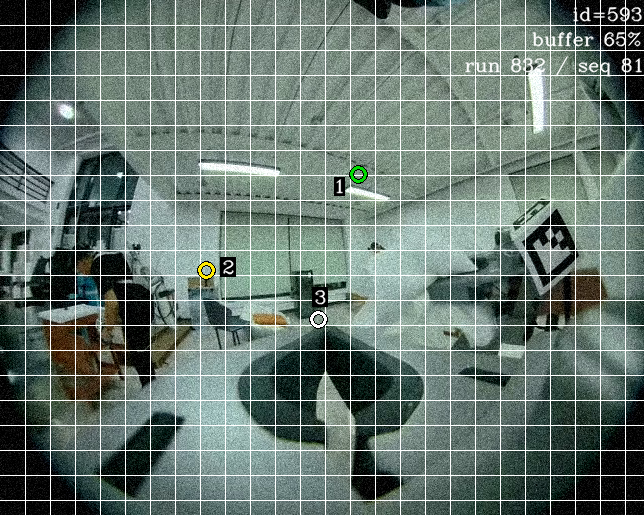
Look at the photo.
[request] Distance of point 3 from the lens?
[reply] 3.18 metres
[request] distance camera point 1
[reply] 2.60 metres
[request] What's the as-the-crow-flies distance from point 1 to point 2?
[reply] 3.81 metres
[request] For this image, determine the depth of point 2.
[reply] 2.99 metres
